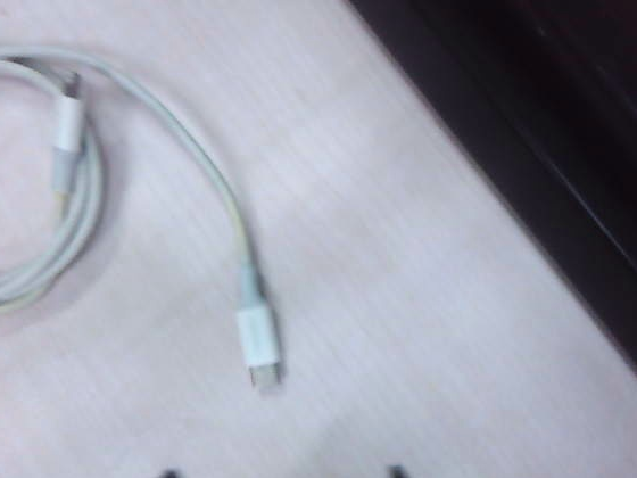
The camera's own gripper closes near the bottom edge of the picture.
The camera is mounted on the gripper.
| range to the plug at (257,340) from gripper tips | 5.9 cm |
